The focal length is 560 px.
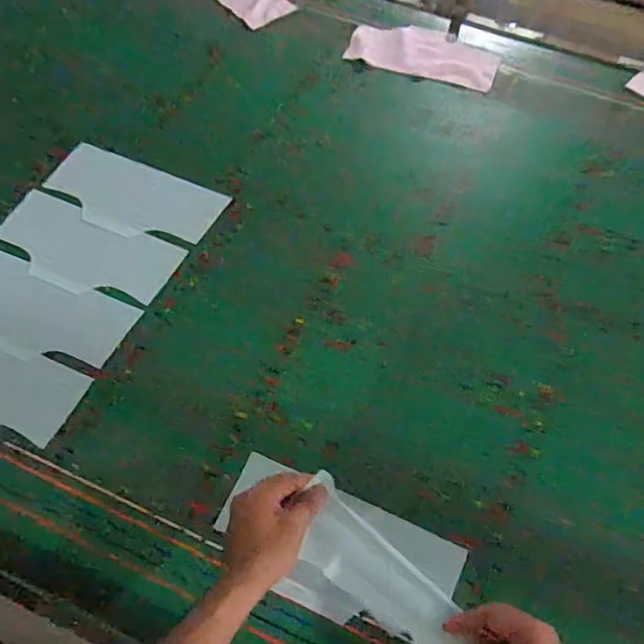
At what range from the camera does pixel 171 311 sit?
82.6 cm

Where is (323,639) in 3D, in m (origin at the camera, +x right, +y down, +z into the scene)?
(0.001, 0.353, 0.588)

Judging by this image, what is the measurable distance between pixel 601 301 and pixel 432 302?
0.238 metres

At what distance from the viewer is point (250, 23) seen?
1144mm

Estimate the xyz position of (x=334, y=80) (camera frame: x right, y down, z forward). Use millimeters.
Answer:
(28, -432, 1081)

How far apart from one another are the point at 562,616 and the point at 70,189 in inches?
36.65

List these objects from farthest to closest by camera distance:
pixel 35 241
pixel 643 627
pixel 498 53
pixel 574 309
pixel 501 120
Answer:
pixel 498 53 → pixel 501 120 → pixel 35 241 → pixel 574 309 → pixel 643 627

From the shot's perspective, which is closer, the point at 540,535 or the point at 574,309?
the point at 540,535

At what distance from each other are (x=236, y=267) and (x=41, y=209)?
323 millimetres

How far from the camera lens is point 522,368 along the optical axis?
30.02 inches

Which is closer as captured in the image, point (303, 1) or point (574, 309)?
point (574, 309)

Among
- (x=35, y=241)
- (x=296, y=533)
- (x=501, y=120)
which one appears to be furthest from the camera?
(x=501, y=120)

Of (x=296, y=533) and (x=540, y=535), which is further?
(x=540, y=535)

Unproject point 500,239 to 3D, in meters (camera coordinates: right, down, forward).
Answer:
(0.274, -0.122, 0.857)

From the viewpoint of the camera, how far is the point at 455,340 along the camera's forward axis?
79.0 cm

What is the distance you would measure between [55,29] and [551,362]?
1.038m

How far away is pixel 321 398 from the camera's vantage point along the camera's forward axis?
75.3 centimetres

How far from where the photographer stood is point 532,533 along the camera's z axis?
0.667 meters

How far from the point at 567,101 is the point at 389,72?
1.061ft

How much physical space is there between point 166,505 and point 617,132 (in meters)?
0.937

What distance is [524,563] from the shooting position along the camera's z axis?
651 millimetres

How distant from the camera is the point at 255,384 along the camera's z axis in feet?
2.452

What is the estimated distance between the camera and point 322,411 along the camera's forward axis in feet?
2.452
